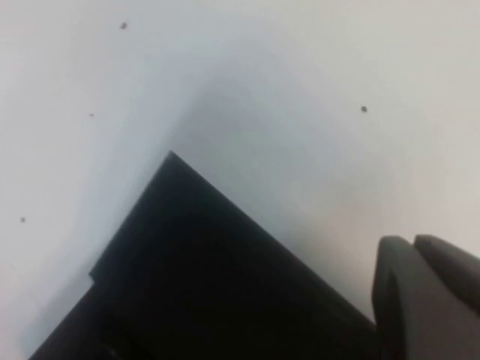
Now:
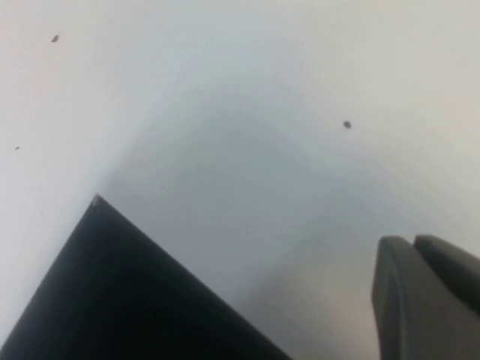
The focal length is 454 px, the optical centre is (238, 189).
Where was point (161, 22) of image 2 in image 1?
[215, 18]
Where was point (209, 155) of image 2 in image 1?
[252, 132]
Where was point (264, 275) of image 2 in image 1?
[294, 228]
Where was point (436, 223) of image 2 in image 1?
[431, 193]
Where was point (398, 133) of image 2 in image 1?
[406, 122]
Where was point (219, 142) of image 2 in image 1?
[261, 122]
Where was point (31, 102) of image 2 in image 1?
[102, 79]
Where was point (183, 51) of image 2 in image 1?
[233, 44]
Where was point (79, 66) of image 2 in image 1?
[144, 51]
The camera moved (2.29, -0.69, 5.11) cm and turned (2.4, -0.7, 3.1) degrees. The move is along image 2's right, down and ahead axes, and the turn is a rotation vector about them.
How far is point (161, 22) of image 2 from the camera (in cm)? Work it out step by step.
Match in image 1: (215, 18)
Lens distortion: small
With the camera's turn undone = (215, 18) rotated by (-2.4, 0.7, -3.1) degrees = (212, 41)
Disparity in x = 212 - 161 = 51 px
Pixels from centre = 212 - 238 = -26 px
Depth = (focal length * move right - pixels from centre * move ahead) / disparity = (454 * 2.29 - (-26) * 5.11) / 51 = (1039.66 - (-132.86)) / 51 = 1172.52 / 51 = 23.0 cm
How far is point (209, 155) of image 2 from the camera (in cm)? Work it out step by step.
Match in image 1: (252, 132)
Lens distortion: small
With the camera's turn undone = (252, 132) rotated by (-2.4, 0.7, -3.1) degrees = (255, 150)
Disparity in x = 255 - 209 = 46 px
Pixels from centre = 255 - 238 = 17 px
Depth = (focal length * move right - pixels from centre * move ahead) / disparity = (454 * 2.29 - 17 * 5.11) / 46 = (1039.66 - 86.87) / 46 = 952.79 / 46 = 20.7 cm
